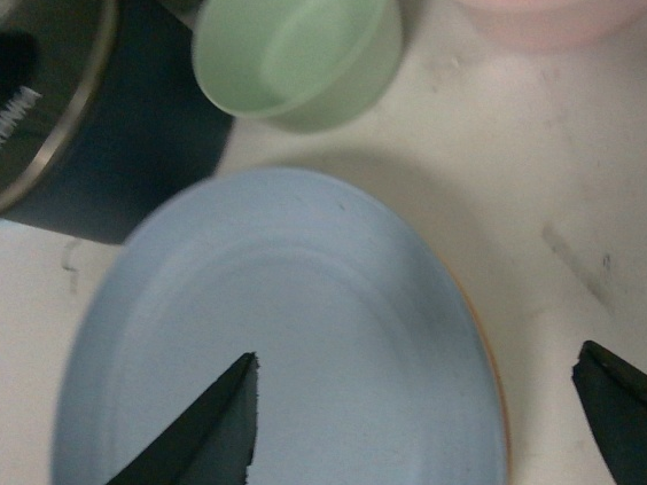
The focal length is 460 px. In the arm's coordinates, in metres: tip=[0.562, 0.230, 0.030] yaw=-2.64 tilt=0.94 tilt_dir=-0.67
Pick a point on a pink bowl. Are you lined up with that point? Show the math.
Pink bowl: at (525, 10)
Spot straight below the gripper: (473, 374)
Error right in the picture ≈ 0.032 m
Error up in the picture ≈ 0.134 m
Picture right, in the arm's axes = (cos(yaw), sin(yaw)) = (cos(-2.64), sin(-2.64)) = (-0.877, -0.481)
Picture up, in the arm's axes = (-sin(yaw), cos(yaw)) = (0.481, -0.877)
Move = error right * picture right + error up * picture up = 0.032 * (-0.877, -0.481) + 0.134 * (0.481, -0.877) = (0.036, -0.133) m
Target = tip + move = (0.562, 0.230) + (0.036, -0.133) = (0.598, 0.097) m
Length of the move = sqrt(0.036^2 + (-0.133)^2) = 0.138 m
Lined up (within 0.02 m)? 0.138 >= 0.02, so no
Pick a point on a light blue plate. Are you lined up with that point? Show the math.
Light blue plate: at (281, 265)
Spot straight below the gripper: (473, 374)
Error right in the picture ≈ -0.101 m
Error up in the picture ≈ 0.058 m
Picture right, in the arm's axes = (cos(yaw), sin(yaw)) = (cos(-2.64), sin(-2.64)) = (-0.877, -0.481)
Picture up, in the arm's axes = (-sin(yaw), cos(yaw)) = (0.481, -0.877)
Move = error right * picture right + error up * picture up = -0.101 * (-0.877, -0.481) + 0.058 * (0.481, -0.877) = (0.116, -0.002) m
Target = tip + move = (0.562, 0.230) + (0.116, -0.002) = (0.678, 0.228) m
Length of the move = sqrt(0.116^2 + (-0.002)^2) = 0.116 m
Lined up (within 0.02 m)? 0.116 >= 0.02, so no
